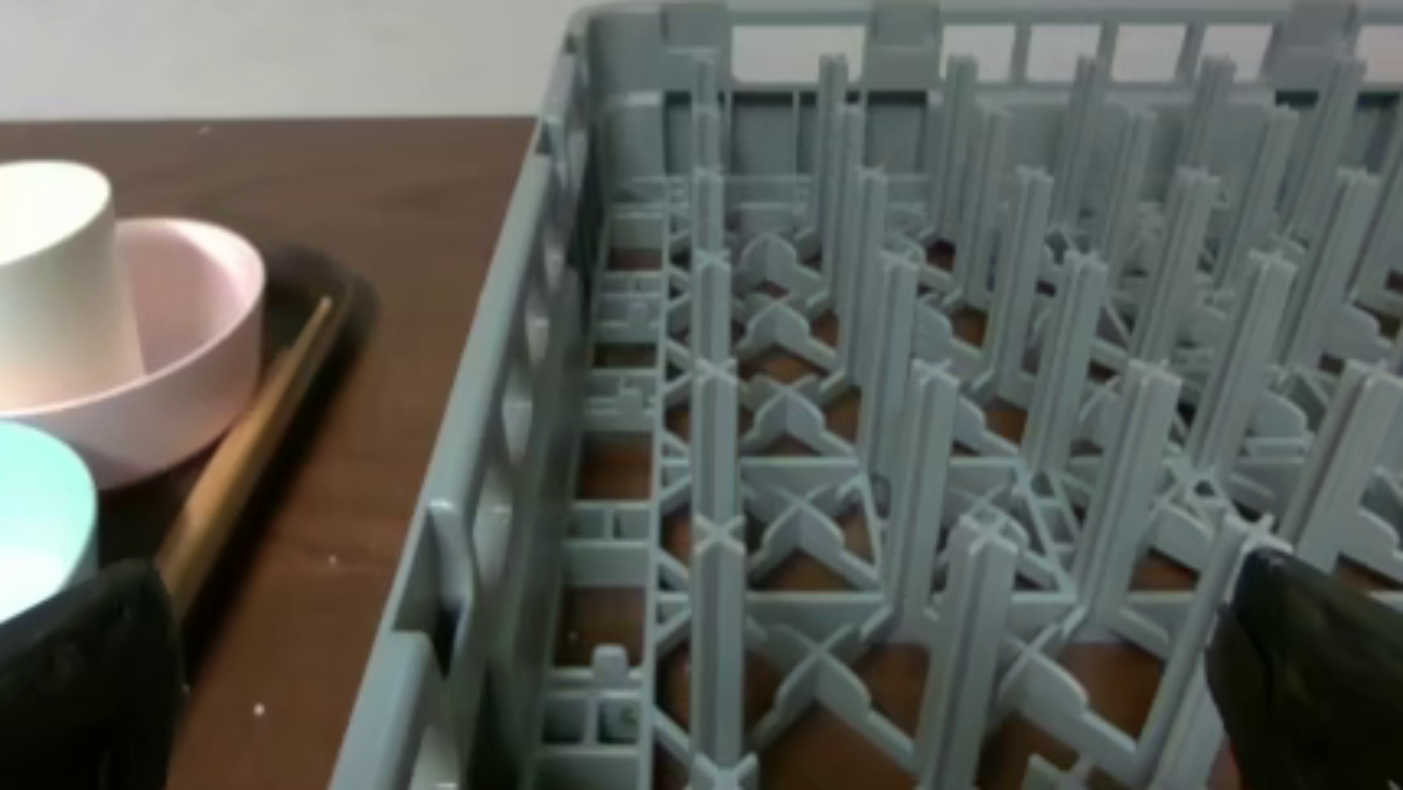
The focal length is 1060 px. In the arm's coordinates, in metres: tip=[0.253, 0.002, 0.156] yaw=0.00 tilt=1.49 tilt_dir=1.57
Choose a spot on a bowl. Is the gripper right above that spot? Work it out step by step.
Bowl: pixel (141, 426)
Going straight down, the gripper lands: below the image
Gap right in the image ≈ -0.171 m
Gap up in the image ≈ 0.195 m
Image right, in the arm's axes = (cos(yaw), sin(yaw)) = (cos(0.00), sin(0.00)) = (1.000, 0.000)
Image up, in the arm's axes = (-sin(yaw), cos(yaw)) = (0.000, 1.000)
Move = gap right × image right + gap up × image up = -0.171 × (1.000, 0.000) + 0.195 × (0.000, 1.000) = (-0.171, 0.195) m
Target = tip + move = (0.253, 0.002) + (-0.171, 0.195) = (0.082, 0.197) m
Distance to move = √((-0.171)² + 0.195²) = 0.259 m
Lined up (within 0.02 m)? 0.259 ≥ 0.02, so no
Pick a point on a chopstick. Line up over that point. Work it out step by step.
Chopstick: pixel (213, 507)
Going straight down, the gripper lands: below the image
Gap right in the image ≈ -0.146 m
Gap up in the image ≈ 0.176 m
Image right, in the arm's axes = (cos(yaw), sin(yaw)) = (cos(0.00), sin(0.00)) = (1.000, 0.000)
Image up, in the arm's axes = (-sin(yaw), cos(yaw)) = (0.000, 1.000)
Move = gap right × image right + gap up × image up = -0.146 × (1.000, 0.000) + 0.176 × (0.000, 1.000) = (-0.146, 0.176) m
Target = tip + move = (0.253, 0.002) + (-0.146, 0.176) = (0.107, 0.178) m
Distance to move = √((-0.146)² + 0.176²) = 0.229 m
Lined up to begin with (within 0.02 m)? 0.229 ≥ 0.02, so no
